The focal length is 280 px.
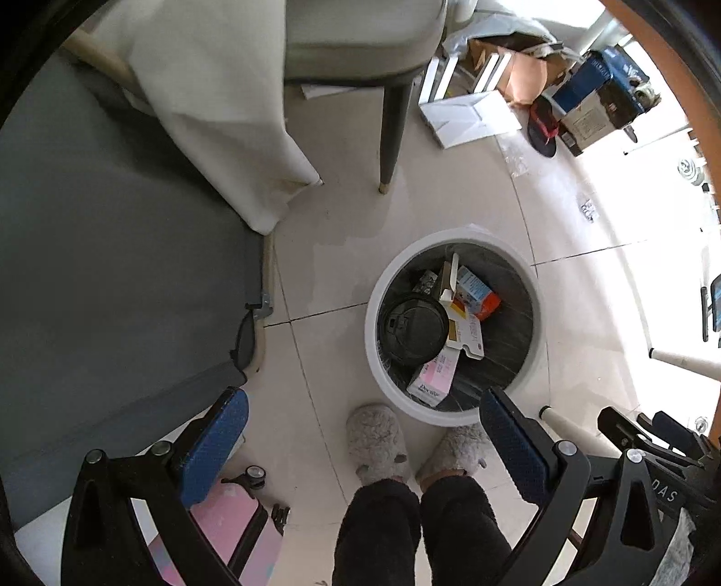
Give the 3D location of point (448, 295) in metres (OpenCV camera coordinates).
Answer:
(0.119, 0.003, 0.366)

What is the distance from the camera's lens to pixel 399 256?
0.325m

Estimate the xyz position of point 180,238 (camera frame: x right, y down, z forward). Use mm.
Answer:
(-234, -73, 305)

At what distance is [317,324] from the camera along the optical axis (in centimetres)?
59.1

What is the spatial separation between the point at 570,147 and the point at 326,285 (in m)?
0.798

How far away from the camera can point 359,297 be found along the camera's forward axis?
1.935 feet

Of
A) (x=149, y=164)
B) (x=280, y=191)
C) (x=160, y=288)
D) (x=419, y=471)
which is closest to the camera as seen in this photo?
(x=149, y=164)

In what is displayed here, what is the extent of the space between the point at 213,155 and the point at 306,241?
32.2 centimetres

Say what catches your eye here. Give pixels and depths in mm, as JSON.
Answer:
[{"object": "pink suitcase", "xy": [229, 522], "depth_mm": 398}, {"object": "white cloth", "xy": [215, 112], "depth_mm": 198}, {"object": "pink box", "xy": [434, 376], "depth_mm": 351}, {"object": "chair leg", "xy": [393, 135], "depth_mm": 343}, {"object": "black round lid", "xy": [413, 328], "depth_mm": 364}, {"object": "white round trash bin", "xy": [378, 291], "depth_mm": 327}]

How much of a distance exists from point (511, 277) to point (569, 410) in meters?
0.572

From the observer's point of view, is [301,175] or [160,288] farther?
[301,175]

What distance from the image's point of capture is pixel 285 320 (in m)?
0.593

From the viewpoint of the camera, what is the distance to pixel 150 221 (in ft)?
0.801

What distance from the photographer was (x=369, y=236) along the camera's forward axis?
0.589 m

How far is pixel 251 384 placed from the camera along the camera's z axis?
1.951 feet

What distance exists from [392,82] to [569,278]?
2.139ft

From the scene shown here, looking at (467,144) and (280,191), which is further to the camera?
(467,144)

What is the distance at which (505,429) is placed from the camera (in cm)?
8.3
